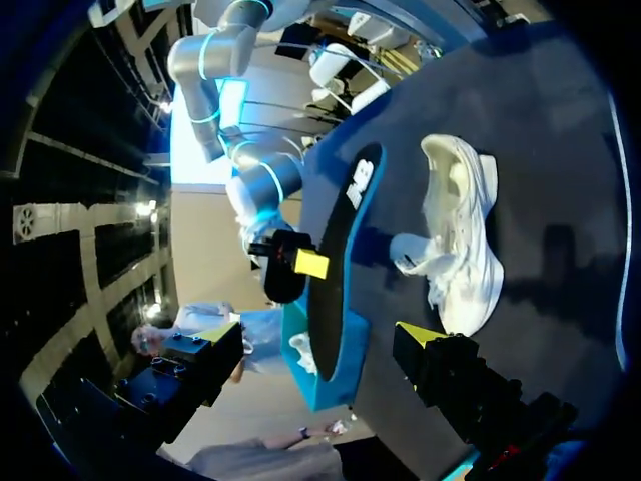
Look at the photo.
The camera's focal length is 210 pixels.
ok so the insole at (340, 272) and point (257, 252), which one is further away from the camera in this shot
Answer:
Of the insole at (340, 272) and point (257, 252), the more remote from the camera is point (257, 252).
